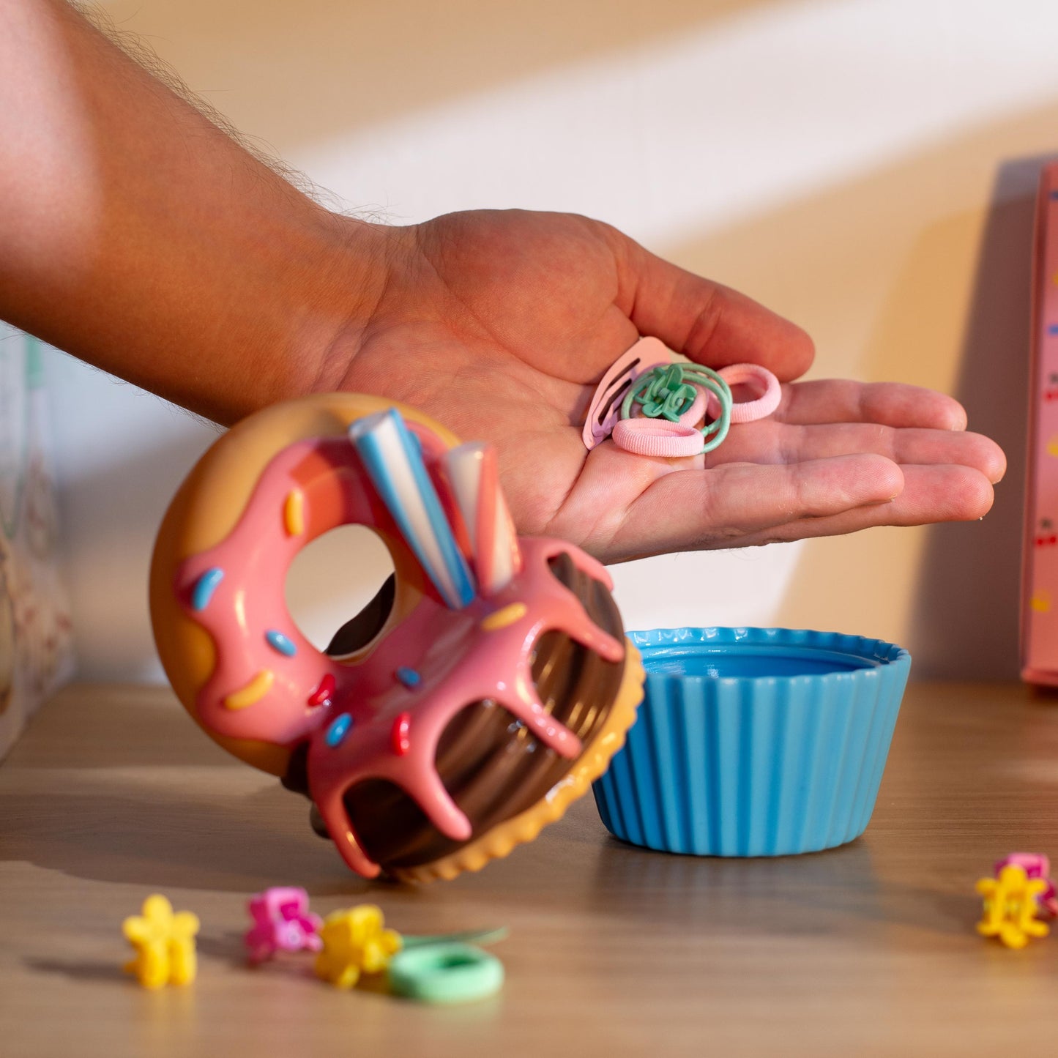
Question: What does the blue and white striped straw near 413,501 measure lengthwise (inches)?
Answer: 2.0 inches.

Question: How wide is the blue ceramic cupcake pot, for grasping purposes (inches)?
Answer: 3.4 inches.

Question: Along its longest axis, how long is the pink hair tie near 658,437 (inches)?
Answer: 1.1 inches.

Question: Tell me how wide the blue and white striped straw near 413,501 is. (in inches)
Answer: 0.5 inches.

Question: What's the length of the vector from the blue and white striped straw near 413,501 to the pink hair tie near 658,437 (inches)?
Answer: 6.1 inches.

